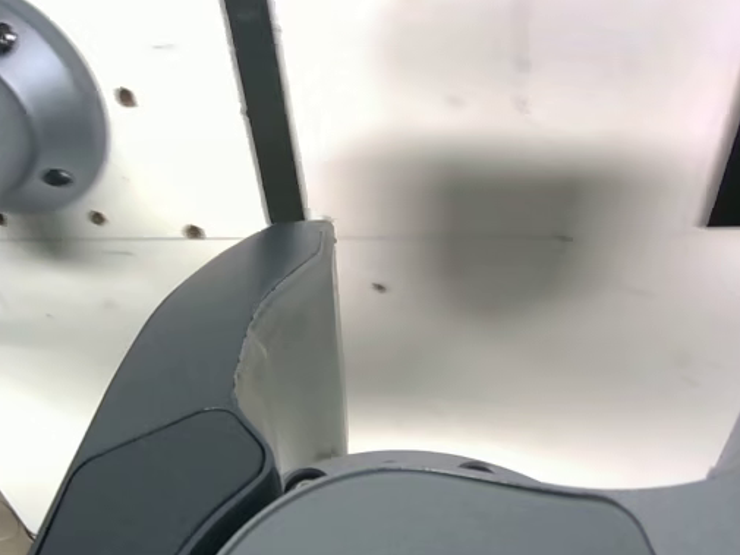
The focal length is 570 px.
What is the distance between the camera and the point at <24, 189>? 25 centimeters.
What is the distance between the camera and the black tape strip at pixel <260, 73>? 23 centimeters.
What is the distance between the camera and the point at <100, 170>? 26 centimeters.
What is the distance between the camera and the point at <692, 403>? 31 centimeters.
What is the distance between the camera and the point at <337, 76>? 23 centimeters.
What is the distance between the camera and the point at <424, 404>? 33 centimeters.
